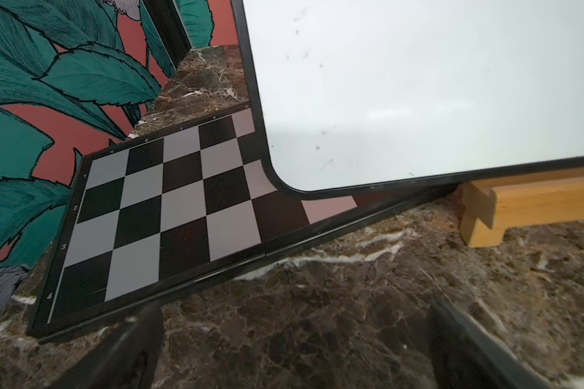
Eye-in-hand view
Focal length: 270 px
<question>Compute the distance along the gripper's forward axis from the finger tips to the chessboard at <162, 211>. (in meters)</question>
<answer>0.092 m</answer>
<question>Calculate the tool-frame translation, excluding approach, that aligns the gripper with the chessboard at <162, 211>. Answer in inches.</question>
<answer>left by 3.6 in, down by 1.1 in</answer>
